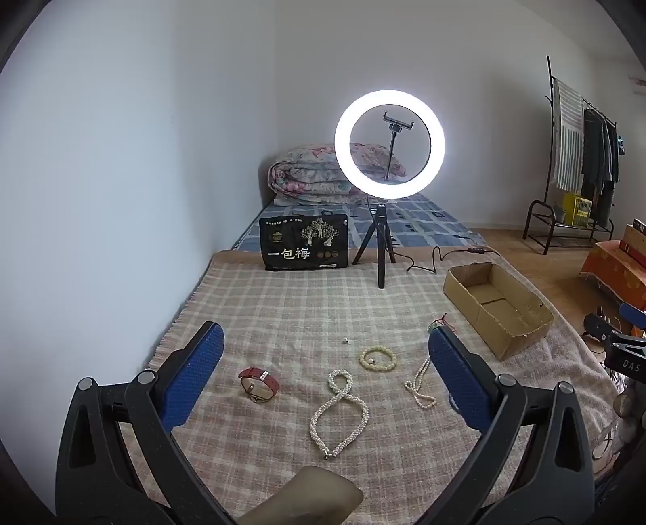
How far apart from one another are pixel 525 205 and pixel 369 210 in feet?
5.74

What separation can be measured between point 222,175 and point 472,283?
831 millimetres

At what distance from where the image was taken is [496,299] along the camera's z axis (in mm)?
500

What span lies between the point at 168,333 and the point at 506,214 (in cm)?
244.8

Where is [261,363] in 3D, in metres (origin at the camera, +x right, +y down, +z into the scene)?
(-0.107, 0.184, 0.385)

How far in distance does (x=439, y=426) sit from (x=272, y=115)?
1.71 meters

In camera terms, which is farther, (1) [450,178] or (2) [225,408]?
(1) [450,178]

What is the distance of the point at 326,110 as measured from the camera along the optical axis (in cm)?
150.6

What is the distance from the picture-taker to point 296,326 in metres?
0.47

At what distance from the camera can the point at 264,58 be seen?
1.10 metres

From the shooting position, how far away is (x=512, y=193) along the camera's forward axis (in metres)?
1.69

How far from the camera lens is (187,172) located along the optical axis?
0.54m

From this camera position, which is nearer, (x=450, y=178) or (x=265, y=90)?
(x=265, y=90)

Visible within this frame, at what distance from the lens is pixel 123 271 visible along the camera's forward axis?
333 millimetres

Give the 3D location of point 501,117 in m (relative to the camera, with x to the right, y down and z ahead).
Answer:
(1.448, -1.122, 1.405)

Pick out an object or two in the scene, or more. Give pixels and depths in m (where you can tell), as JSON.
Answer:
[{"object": "thick pearl necklace", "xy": [337, 412]}, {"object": "ring light", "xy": [389, 143]}, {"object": "thinner pearl strand", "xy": [415, 386]}, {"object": "cardboard box", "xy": [499, 309], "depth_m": 0.466}, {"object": "checked blanket", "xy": [282, 306], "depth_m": 0.530}, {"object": "pale yellow bead bracelet", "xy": [378, 358]}]

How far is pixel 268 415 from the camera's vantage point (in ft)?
0.98

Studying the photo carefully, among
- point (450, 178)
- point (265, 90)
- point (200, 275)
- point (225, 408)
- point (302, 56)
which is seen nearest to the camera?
point (225, 408)
